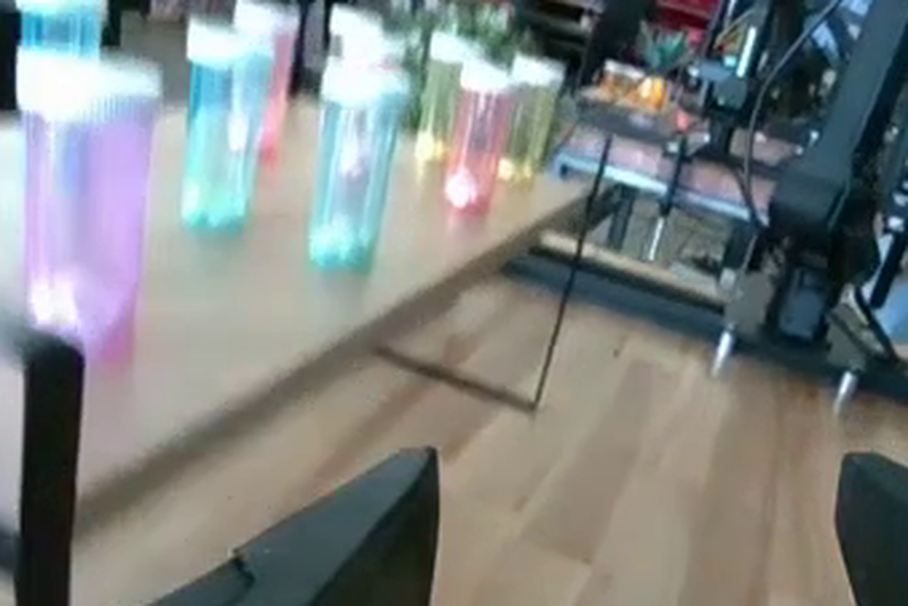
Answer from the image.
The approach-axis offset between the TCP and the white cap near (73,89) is 7.9 cm.
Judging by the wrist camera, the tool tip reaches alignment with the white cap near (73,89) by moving up.
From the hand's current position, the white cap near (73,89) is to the left.
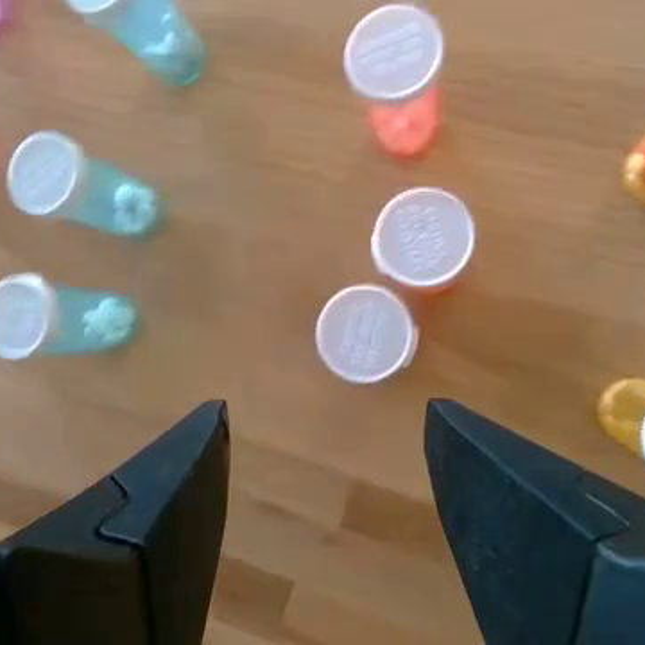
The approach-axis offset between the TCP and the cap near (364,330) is 5.0 cm.
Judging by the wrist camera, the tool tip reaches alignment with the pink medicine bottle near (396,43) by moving up.
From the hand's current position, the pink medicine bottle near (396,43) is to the right.
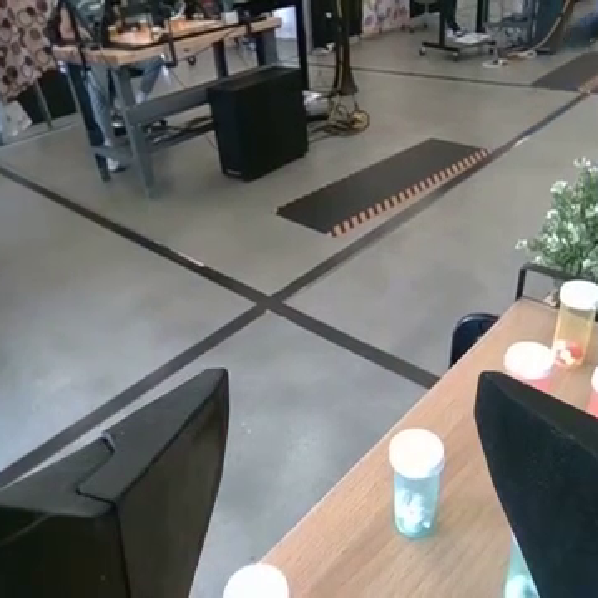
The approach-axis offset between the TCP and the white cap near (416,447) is 14.0 cm.
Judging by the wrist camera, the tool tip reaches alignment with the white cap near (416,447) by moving down.
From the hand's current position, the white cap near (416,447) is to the right.
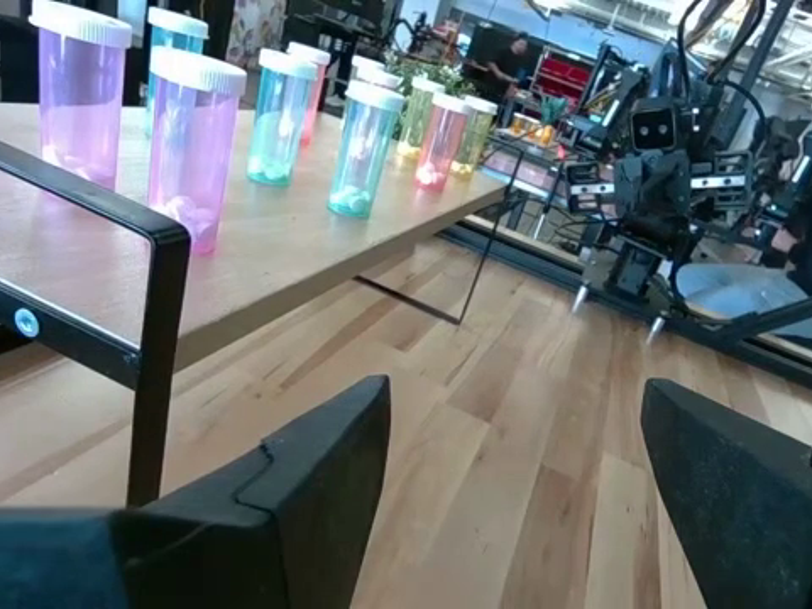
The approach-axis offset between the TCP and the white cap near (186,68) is 7.6 cm.
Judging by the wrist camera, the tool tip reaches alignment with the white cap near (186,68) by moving up.
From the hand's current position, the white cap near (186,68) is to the left.
